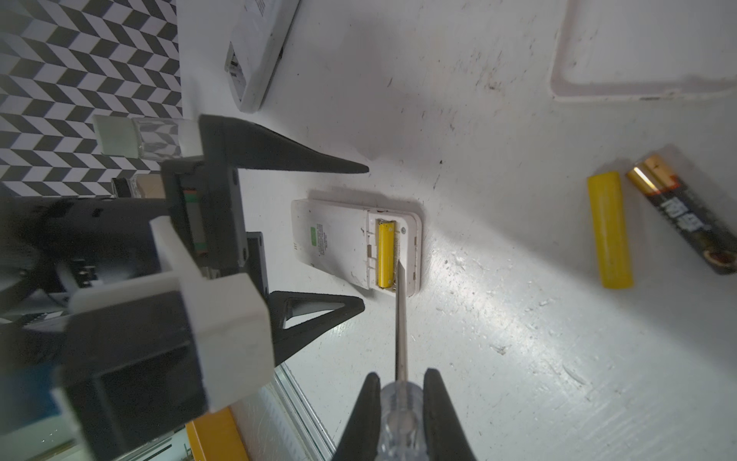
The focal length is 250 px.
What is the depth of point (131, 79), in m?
0.47
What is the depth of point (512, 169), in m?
0.12
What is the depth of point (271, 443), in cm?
43.1
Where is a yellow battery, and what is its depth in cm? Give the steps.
Pixel: (385, 226)
Edge pixels: (384, 287), (385, 221)
Apparent span = sqrt((385 - 384)**2 + (287 - 221)**2) = 66 px
Actual span ~ 4.3 cm
Depth = focal length * actual span / apparent span = 250 * 4.3 / 66 = 16.3 cm
